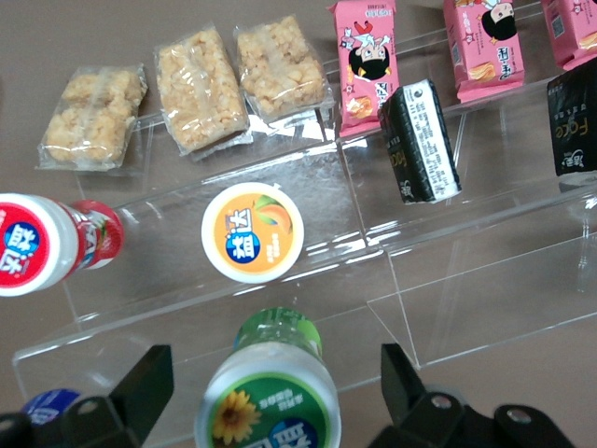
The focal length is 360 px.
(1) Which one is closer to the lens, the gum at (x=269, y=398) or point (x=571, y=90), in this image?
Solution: the gum at (x=269, y=398)
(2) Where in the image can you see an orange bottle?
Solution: (x=253, y=231)
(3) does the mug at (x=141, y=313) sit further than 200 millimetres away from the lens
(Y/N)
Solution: no mug in this image
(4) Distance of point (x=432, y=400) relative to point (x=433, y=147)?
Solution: 163 millimetres
